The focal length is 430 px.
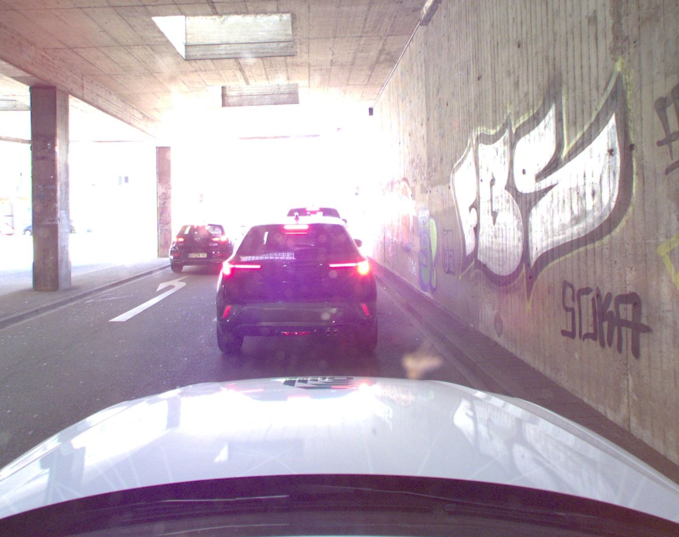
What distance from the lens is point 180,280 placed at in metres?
10.4

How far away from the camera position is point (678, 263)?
2.55 m

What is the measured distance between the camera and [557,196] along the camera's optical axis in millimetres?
3634

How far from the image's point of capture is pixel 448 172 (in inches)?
249

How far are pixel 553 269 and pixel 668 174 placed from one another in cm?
135

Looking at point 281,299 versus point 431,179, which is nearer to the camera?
point 281,299

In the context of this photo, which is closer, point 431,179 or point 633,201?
point 633,201

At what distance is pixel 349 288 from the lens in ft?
14.9

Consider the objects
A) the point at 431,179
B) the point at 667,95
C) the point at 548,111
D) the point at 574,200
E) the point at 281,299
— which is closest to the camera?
the point at 667,95

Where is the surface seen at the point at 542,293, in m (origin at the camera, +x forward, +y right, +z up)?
(4.01, 1.79, -0.20)

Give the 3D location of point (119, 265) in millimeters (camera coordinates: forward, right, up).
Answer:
(12647, -6692, 99)

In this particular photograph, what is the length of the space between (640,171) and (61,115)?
31.3 ft

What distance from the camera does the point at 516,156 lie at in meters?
4.27

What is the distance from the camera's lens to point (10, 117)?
12.4 m

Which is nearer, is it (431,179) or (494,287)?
(494,287)

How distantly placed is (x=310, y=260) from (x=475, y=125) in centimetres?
269

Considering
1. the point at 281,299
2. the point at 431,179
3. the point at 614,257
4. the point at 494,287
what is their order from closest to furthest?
the point at 614,257
the point at 281,299
the point at 494,287
the point at 431,179

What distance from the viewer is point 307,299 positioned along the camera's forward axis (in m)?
4.45

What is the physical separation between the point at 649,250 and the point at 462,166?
327 centimetres

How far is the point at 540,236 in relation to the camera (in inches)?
156

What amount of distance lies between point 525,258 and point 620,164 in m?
1.50

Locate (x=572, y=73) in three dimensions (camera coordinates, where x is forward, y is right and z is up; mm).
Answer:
(3269, 1792, 1498)

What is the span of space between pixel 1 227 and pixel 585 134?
5409 cm
